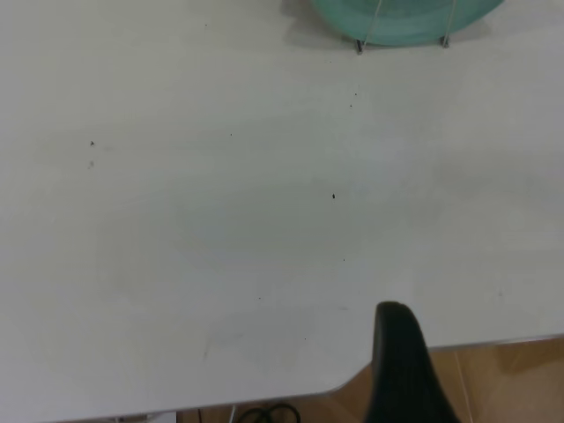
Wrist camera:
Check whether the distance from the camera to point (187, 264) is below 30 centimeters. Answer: no
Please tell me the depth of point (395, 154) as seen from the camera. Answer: 47.3 centimeters
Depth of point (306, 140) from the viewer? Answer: 47.9 centimeters
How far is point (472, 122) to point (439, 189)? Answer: 7.5 centimeters
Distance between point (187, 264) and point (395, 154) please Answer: 20.2 centimeters
